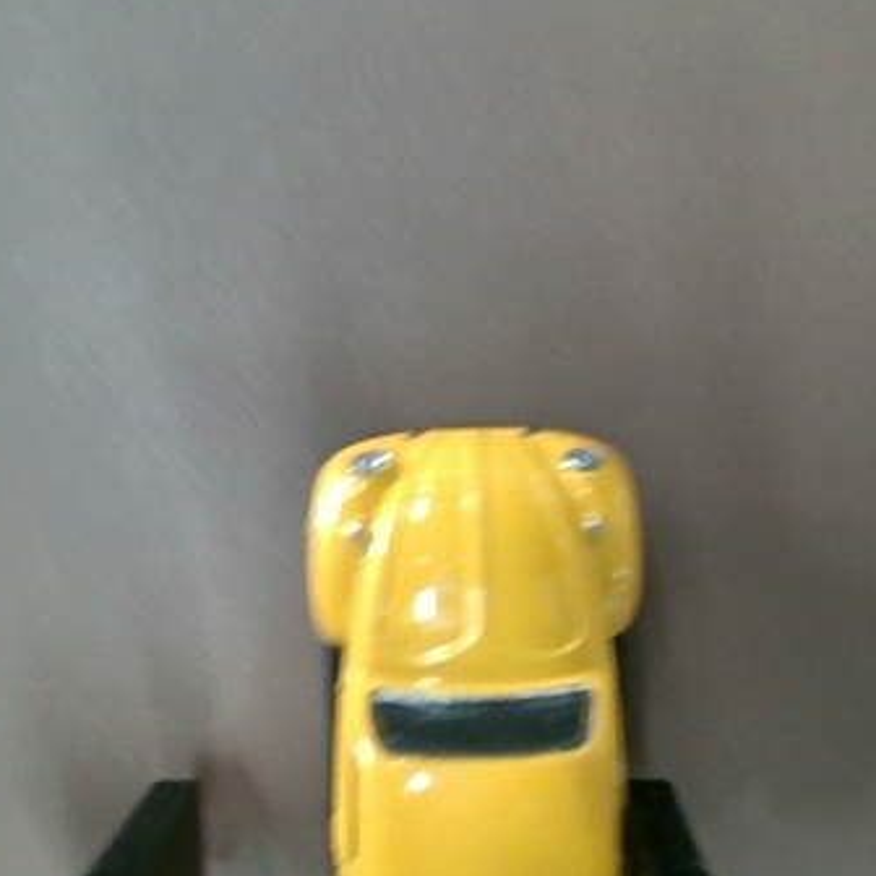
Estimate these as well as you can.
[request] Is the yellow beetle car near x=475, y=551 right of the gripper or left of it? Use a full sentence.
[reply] The lateral correction needed for the yellow beetle car near x=475, y=551 is to the right.
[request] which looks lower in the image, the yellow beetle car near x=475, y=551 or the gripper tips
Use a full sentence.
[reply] In the image, the gripper tips appear lower than the yellow beetle car near x=475, y=551.
